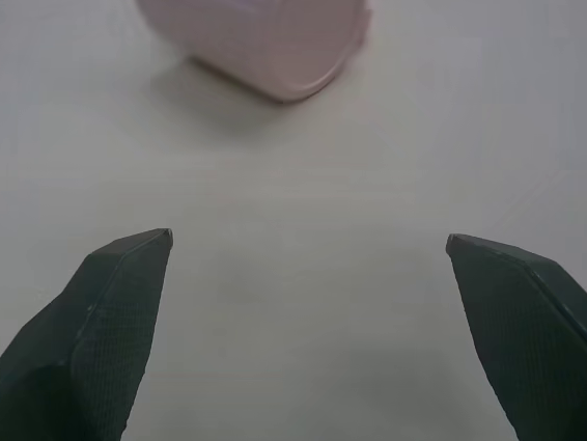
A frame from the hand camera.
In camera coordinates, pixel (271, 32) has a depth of 0.136m.
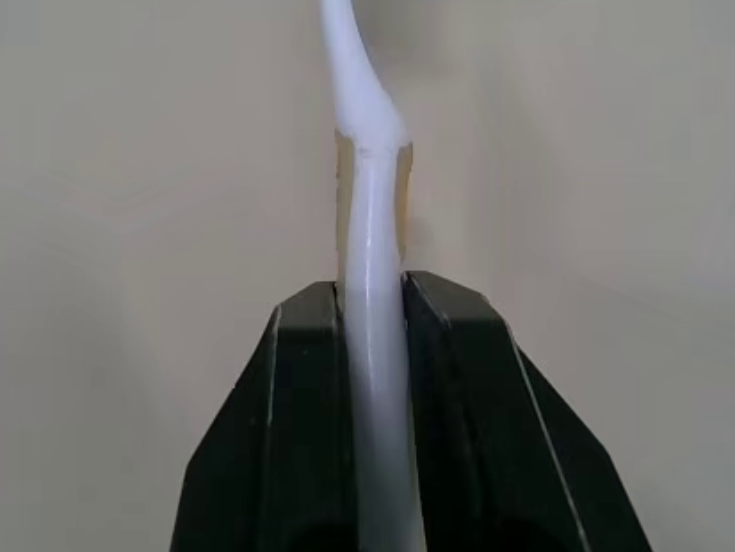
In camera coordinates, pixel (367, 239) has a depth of 0.091m.
